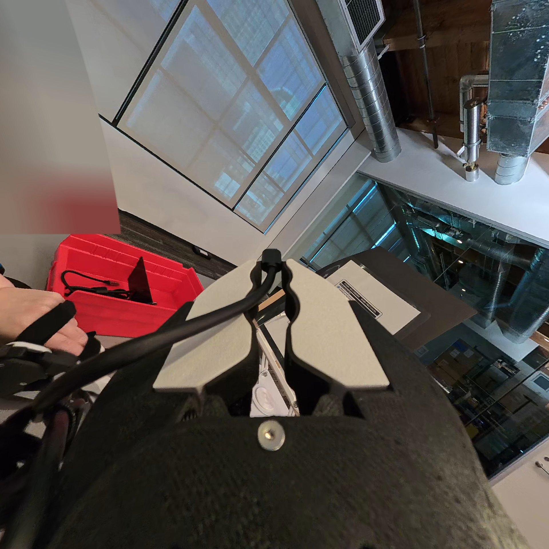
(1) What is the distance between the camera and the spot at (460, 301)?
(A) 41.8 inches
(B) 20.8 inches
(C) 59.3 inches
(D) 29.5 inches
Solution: B
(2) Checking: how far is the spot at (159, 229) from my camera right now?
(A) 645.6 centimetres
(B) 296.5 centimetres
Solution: B
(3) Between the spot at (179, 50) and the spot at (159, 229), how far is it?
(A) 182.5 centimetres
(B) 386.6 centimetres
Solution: A
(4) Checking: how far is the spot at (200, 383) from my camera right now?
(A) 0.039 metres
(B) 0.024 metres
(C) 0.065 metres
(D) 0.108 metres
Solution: C
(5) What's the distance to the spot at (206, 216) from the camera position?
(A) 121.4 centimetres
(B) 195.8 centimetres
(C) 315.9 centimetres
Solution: C
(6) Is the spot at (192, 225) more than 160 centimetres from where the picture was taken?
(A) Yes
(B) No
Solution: A
